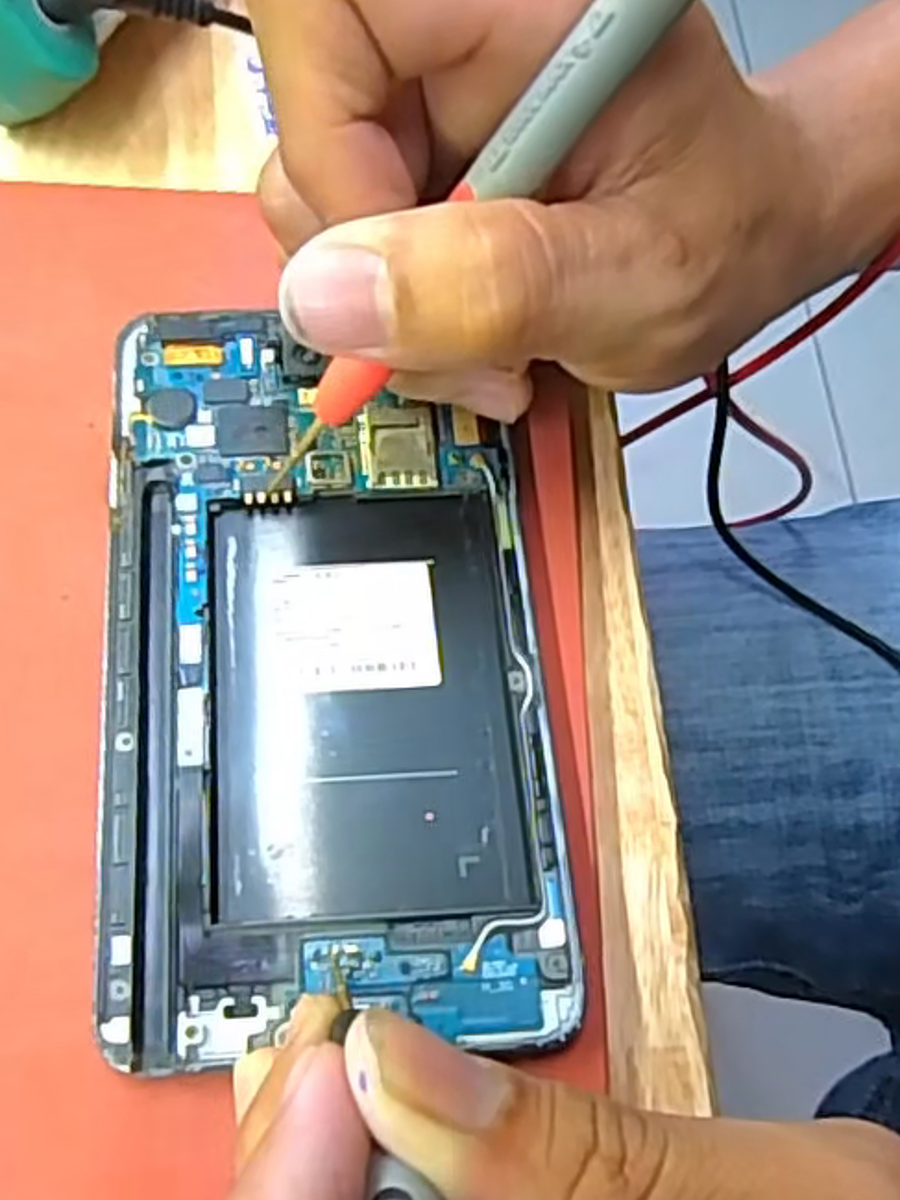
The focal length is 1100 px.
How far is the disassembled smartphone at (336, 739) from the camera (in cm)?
19.9
